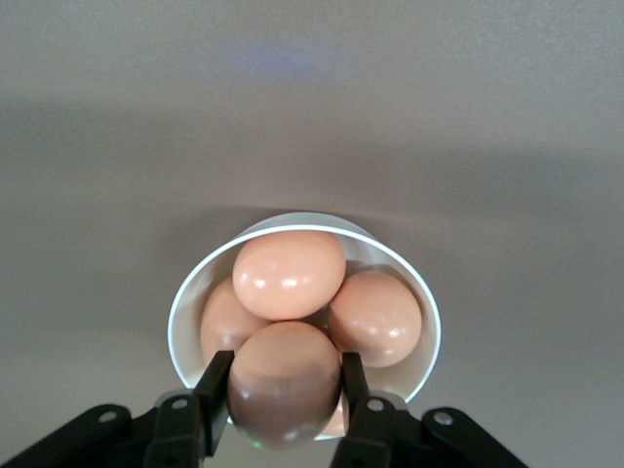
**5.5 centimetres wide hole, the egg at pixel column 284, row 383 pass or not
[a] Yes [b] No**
[a]

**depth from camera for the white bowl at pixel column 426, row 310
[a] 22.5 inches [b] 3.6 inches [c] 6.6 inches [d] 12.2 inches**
[c]

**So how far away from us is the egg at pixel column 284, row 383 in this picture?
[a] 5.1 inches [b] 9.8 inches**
[a]

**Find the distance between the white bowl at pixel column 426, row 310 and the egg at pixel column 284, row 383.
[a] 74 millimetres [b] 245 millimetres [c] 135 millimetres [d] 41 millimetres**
[a]

